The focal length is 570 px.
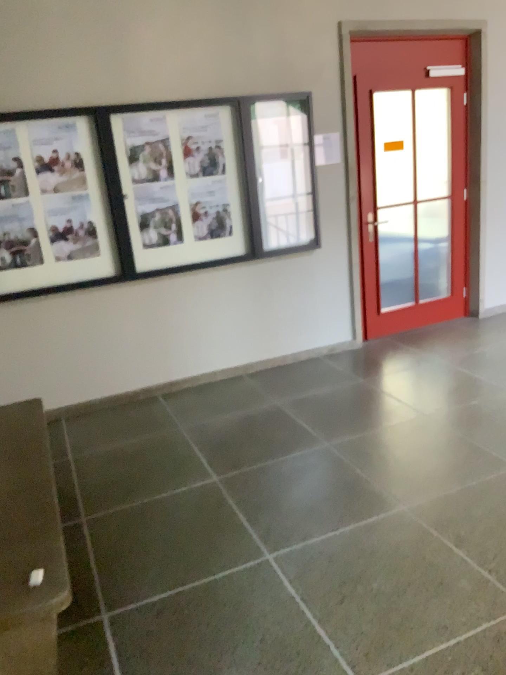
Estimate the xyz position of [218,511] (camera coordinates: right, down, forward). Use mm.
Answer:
(-157, 860, 2691)

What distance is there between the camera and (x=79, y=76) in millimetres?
3543

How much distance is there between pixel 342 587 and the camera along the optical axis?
7.00 ft

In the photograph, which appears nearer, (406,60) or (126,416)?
(126,416)

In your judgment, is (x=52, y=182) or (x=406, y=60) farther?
(x=406, y=60)

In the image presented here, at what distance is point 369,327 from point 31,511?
11.2 feet

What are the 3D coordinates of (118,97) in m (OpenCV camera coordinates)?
(-0.86, -1.50, 3.66)

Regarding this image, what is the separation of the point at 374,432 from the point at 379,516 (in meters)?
0.80

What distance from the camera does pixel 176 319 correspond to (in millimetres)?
4176

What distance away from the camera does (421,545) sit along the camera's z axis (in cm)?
232

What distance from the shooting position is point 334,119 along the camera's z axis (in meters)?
4.25

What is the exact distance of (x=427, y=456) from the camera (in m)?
2.97

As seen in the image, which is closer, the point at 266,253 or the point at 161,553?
the point at 161,553

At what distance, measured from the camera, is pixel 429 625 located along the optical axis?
1932mm

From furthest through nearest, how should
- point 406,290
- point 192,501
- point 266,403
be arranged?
point 406,290 → point 266,403 → point 192,501

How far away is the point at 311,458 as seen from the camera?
3.07 metres

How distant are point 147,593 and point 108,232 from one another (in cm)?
241

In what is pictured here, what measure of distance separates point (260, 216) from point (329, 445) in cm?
184

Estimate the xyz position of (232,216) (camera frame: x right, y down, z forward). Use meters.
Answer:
(-0.15, -0.83, 4.14)

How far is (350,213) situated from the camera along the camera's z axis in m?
4.52

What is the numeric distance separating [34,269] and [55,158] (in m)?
0.72

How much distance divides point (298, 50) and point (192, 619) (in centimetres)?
367

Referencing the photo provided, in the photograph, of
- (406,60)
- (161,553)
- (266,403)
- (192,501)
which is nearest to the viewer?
(161,553)
